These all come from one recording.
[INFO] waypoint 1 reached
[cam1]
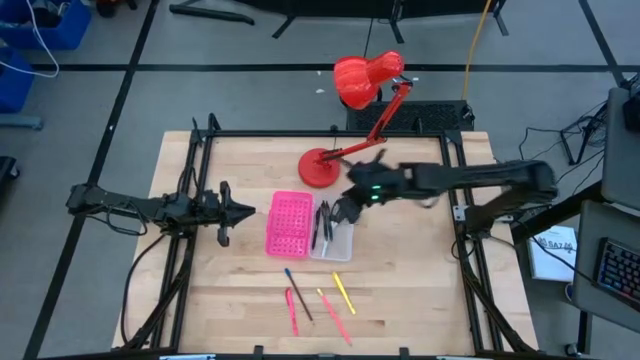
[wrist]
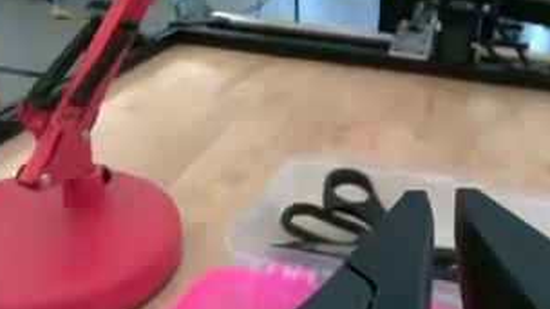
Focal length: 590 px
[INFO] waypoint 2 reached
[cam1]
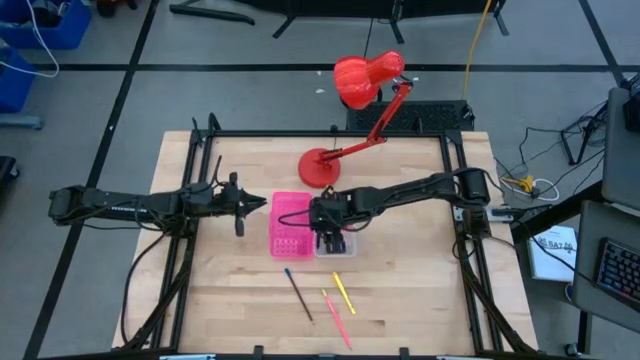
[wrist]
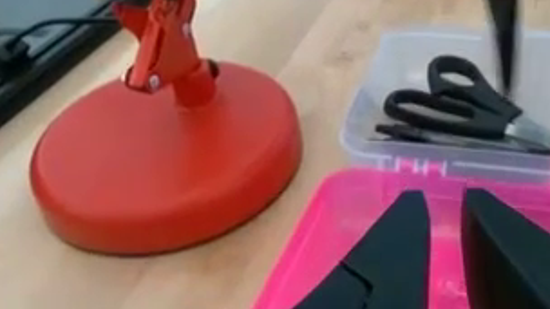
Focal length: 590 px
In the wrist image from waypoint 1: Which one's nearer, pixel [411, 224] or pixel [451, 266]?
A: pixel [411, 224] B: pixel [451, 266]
A
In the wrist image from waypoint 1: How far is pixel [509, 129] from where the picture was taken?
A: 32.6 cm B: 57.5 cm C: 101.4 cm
B
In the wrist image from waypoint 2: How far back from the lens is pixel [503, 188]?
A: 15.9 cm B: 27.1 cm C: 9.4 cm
B
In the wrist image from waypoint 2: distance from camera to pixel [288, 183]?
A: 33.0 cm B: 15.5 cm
A
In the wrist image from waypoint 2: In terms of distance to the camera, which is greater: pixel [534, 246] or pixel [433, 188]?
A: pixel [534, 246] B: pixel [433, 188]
B
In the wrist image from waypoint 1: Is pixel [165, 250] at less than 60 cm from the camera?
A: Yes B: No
A
